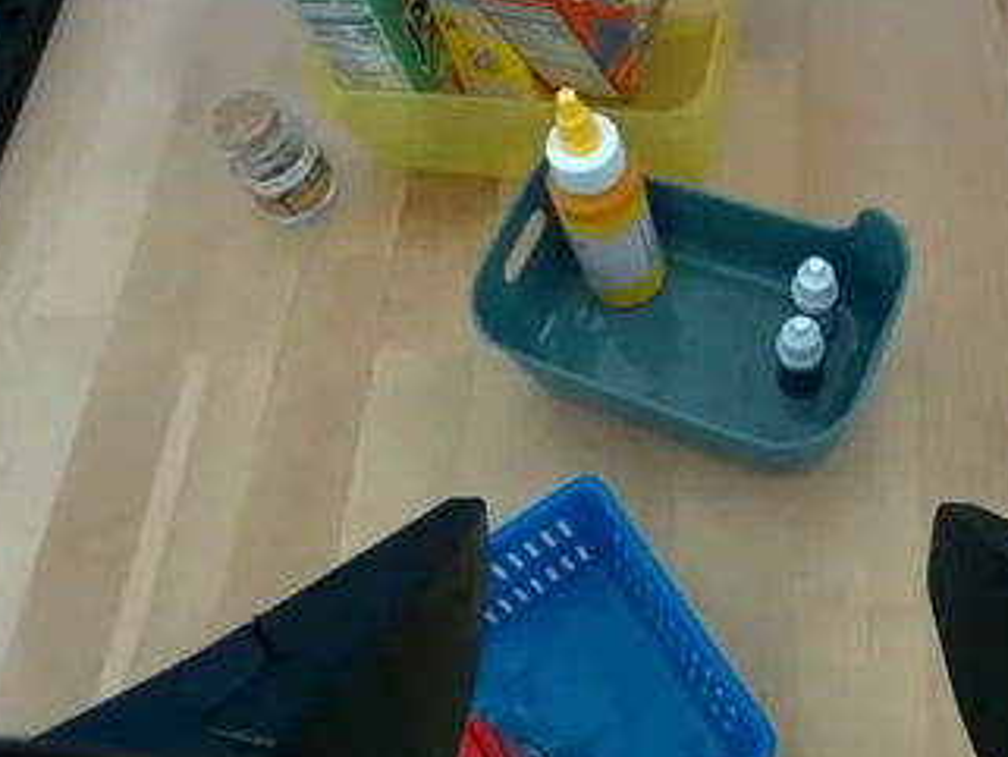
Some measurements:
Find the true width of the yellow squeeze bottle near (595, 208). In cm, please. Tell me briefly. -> roughly 3.6 cm
